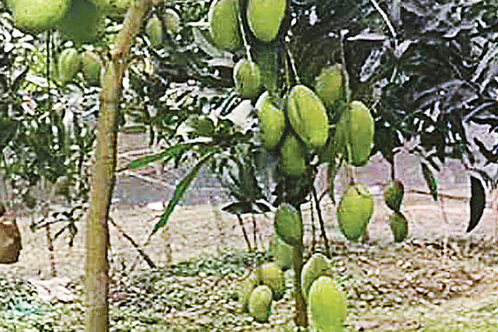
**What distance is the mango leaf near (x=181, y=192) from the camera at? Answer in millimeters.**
3050 mm.

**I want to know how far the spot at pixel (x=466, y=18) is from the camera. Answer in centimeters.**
327.7 cm.

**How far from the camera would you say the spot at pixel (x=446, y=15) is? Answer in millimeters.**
3211 mm.

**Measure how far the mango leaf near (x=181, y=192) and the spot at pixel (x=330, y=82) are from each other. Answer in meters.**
0.545 m.

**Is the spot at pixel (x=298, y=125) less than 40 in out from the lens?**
No.

